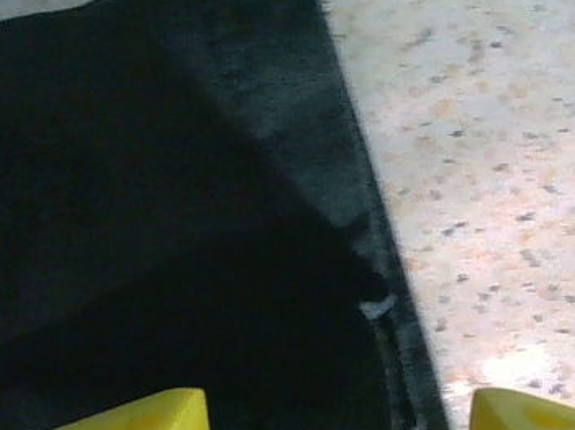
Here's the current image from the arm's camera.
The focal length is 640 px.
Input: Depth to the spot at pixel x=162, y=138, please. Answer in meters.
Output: Around 0.146 m.
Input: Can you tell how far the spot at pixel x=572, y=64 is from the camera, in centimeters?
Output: That's 14.5 cm.
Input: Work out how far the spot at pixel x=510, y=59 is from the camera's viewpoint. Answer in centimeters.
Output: Looks like 14.6 cm.
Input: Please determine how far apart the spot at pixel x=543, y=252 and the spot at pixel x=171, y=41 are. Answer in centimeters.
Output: 10.1 cm
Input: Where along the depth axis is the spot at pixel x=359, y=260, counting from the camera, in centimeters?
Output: 15.3 cm or so.
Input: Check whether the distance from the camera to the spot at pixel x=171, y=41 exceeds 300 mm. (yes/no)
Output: No.
